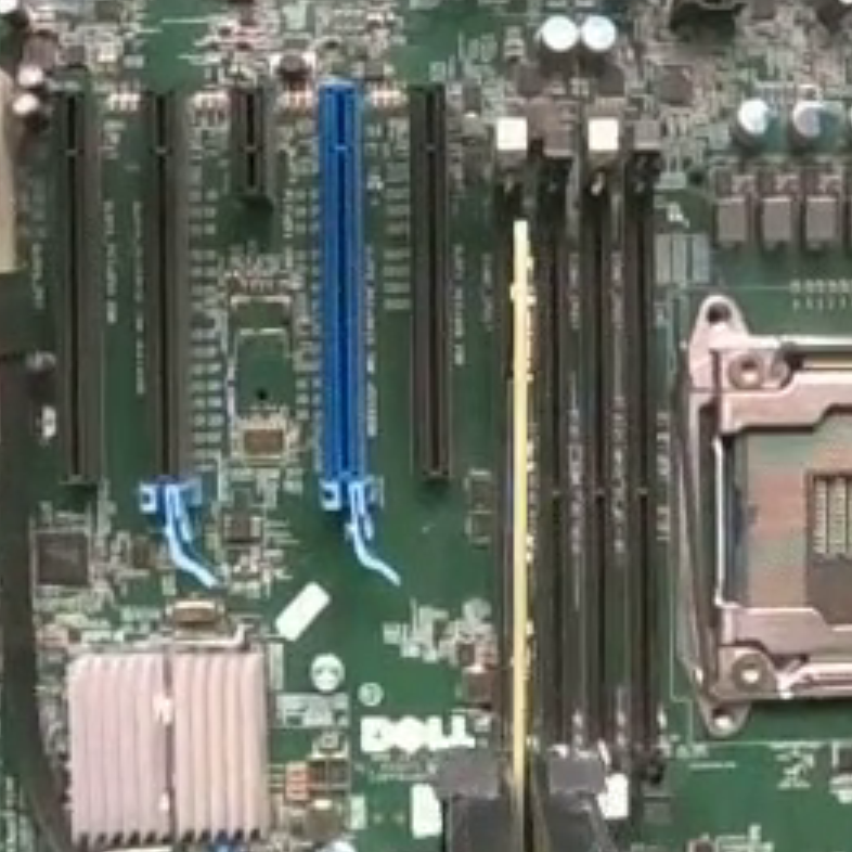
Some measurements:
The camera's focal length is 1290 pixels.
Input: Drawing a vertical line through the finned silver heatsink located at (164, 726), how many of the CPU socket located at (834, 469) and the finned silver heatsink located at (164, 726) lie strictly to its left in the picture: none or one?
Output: none
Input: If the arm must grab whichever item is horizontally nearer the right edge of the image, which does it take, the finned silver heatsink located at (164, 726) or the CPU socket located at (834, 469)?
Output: the CPU socket
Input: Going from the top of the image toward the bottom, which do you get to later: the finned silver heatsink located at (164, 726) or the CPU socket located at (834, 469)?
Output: the finned silver heatsink
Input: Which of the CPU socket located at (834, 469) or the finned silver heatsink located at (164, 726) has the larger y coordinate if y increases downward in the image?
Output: the finned silver heatsink
